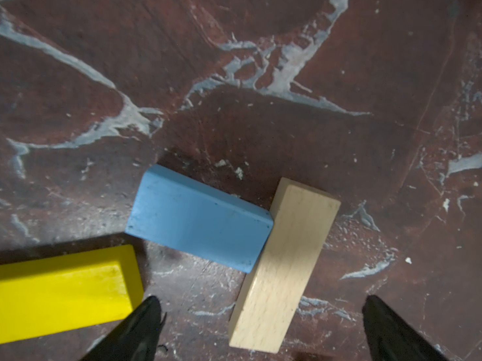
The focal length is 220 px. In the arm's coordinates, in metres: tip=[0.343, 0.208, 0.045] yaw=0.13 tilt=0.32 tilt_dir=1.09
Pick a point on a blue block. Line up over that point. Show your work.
Blue block: at (186, 216)
Where the gripper would land: (256, 279)
Error right in the picture ≈ -0.032 m
Error up in the picture ≈ 0.034 m
Picture right, in the arm's axes = (cos(yaw), sin(yaw)) = (cos(0.13), sin(0.13)) = (0.992, 0.130)
Picture up, in the arm's axes = (-sin(yaw), cos(yaw)) = (-0.130, 0.992)
Move = error right × picture right + error up × picture up = -0.032 × (0.992, 0.130) + 0.034 × (-0.130, 0.992) = (-0.036, 0.030) m
New position = tip + move = (0.343, 0.208) + (-0.036, 0.030) = (0.307, 0.238) m
Distance to move = √((-0.036)² + 0.030²) = 0.047 m
Lined up before the move (within 0.02 m)? 0.047 ≥ 0.02, so no
